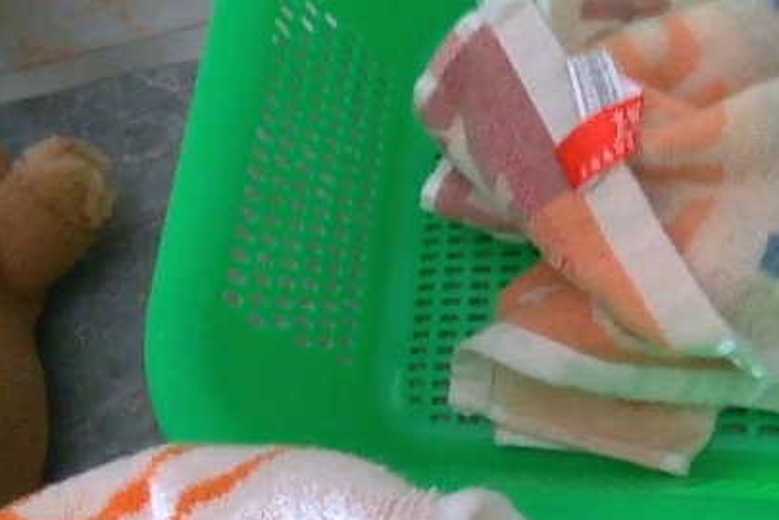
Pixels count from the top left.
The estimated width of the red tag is 1.5 centimeters.
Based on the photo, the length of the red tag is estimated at 2.5 centimeters.
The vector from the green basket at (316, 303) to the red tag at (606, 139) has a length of 11.8 centimeters.
